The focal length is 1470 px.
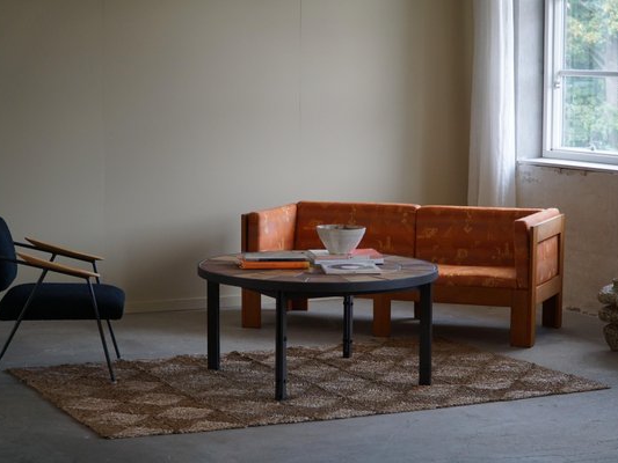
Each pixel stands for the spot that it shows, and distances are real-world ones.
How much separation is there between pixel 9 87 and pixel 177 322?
177cm

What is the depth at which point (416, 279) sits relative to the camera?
6.94 m

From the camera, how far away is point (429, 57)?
34.1 feet

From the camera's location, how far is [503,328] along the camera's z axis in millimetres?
8885

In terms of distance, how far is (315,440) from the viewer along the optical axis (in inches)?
237

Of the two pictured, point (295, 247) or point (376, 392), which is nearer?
point (376, 392)

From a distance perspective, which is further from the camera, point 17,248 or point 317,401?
point 17,248

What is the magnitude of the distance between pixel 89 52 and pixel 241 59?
3.43 ft

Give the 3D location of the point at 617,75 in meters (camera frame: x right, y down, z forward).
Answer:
(1.97, -1.00, 9.42)

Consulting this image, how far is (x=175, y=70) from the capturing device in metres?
9.46

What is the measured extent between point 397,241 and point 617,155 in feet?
5.11

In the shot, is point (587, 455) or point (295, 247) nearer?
point (587, 455)

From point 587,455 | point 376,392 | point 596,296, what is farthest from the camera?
point 596,296

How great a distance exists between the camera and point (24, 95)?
29.7 feet

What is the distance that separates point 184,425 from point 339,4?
14.9ft

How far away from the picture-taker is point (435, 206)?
913 cm

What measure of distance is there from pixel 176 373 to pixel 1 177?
91.5 inches

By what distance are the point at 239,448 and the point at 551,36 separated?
515cm

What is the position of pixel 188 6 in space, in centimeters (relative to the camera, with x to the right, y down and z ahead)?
(-77, -145, 945)

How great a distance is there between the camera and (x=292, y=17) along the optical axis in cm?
982

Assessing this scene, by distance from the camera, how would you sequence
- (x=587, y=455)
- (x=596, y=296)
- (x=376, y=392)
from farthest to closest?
1. (x=596, y=296)
2. (x=376, y=392)
3. (x=587, y=455)

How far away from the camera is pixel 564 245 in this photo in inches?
352

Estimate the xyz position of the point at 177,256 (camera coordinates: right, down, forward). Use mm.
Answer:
(-854, 162, 9601)
